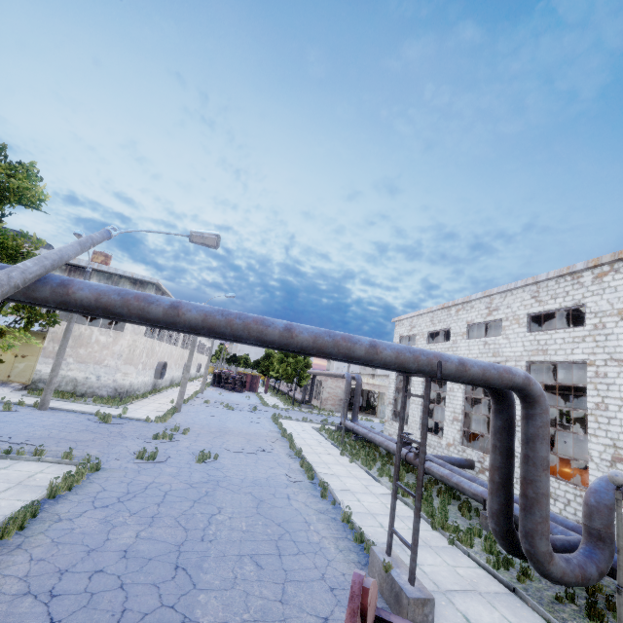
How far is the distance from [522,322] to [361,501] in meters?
12.5

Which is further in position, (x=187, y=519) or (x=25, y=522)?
(x=187, y=519)

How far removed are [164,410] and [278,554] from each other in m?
19.6

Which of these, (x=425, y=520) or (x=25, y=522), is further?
(x=425, y=520)

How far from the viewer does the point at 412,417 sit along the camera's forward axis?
24.8 m

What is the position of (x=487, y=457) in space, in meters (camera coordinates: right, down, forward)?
(9.68, 8.02, 17.16)

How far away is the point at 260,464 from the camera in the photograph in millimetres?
14602

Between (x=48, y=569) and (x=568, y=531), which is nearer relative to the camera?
(x=48, y=569)

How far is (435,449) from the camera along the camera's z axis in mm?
21359

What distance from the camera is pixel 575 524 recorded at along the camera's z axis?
9617mm

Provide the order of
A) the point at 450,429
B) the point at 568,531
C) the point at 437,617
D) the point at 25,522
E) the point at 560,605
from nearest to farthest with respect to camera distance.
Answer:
the point at 437,617
the point at 25,522
the point at 560,605
the point at 568,531
the point at 450,429

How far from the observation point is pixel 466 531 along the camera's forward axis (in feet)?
35.1

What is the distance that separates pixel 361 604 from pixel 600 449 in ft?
50.8

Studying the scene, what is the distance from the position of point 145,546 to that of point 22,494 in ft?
13.9

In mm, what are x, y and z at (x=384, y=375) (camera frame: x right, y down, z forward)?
(17912, 15748, 76938)

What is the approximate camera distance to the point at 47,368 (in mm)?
23688

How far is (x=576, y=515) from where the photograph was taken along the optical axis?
12453mm

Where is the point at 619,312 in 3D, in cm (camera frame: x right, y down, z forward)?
(1232, 6, 1246)

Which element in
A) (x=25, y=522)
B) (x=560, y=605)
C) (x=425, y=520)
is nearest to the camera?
(x=25, y=522)

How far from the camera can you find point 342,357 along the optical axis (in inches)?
262

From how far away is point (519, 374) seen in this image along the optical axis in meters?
7.44

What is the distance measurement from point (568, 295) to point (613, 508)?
10.2 metres

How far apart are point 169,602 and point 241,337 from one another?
4907 millimetres
